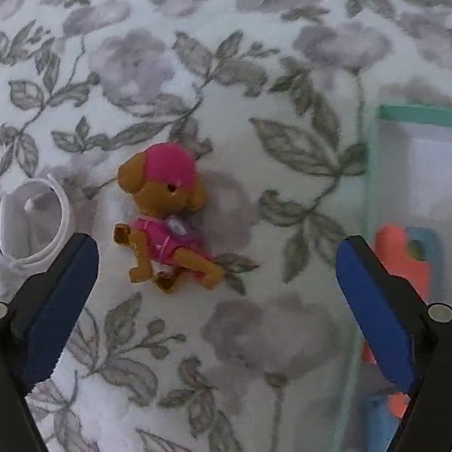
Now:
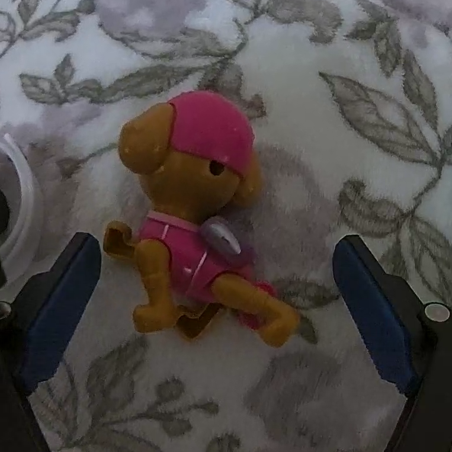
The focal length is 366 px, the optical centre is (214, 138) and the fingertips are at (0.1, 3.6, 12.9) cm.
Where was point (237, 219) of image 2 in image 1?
[194, 217]
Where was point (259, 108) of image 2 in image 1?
[208, 147]
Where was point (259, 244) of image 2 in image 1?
[207, 232]
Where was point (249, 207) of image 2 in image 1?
[200, 209]
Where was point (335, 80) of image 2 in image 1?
[260, 123]
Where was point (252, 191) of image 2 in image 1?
[198, 201]
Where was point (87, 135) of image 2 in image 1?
[101, 171]
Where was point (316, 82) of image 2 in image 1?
[247, 125]
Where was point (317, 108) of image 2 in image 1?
[247, 143]
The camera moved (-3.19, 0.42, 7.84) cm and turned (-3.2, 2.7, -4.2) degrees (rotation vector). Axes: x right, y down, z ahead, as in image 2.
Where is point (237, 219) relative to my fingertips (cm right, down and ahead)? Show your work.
In image 1: (194, 217)
Lens distortion: small
With the camera's turn undone = (194, 217) rotated by (3.2, -2.7, 4.2) degrees = (172, 194)
Shift in x = 172 - 237 = -65 px
Pixels from centre = 172 - 214 = -42 px
Depth = (focal length * move right - pixels from centre * move ahead) / shift = (366 * (-3.19) - (-42) * 7.84) / (-65) = (-1167.54 - (-329.28)) / (-65) = -838.26 / (-65) = 12.9 cm
Right of the camera = (x - centre x) * depth / focal length = (237 - 214) * 12.9 / 366 = 0.8 cm
Down from the camera = (y - centre y) * depth / focal length = (219 - 138) * 12.9 / 366 = 2.9 cm
From the fingertips = (right, down, depth) - fingertips = (0.8, 2.9, 12.9) - (0.1, 3.6, 12.9) = (0.7, -0.7, 0.0) cm
Would the fingertips close on that exact spot? yes
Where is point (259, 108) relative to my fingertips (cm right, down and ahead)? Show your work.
In image 1: (208, 147)
Lens distortion: small
With the camera's turn undone = (208, 147) rotated by (3.2, -2.7, 4.2) degrees = (191, 125)
Shift in x = 191 - 259 = -68 px
Pixels from centre = 191 - 214 = -23 px
Depth = (focal length * move right - pixels from centre * move ahead) / shift = (366 * (-3.19) - (-23) * 7.84) / (-68) = (-1167.54 - (-180.32)) / (-68) = -987.22 / (-68) = 14.5 cm
Right of the camera = (x - centre x) * depth / focal length = (259 - 214) * 14.5 / 366 = 1.8 cm
Down from the camera = (y - centre y) * depth / focal length = (108 - 138) * 14.5 / 366 = -1.2 cm
From the fingertips = (right, down, depth) - fingertips = (1.8, -1.2, 14.5) - (0.1, 3.6, 12.9) = (1.7, -4.8, 1.6) cm
Would the fingertips close on that exact spot? no
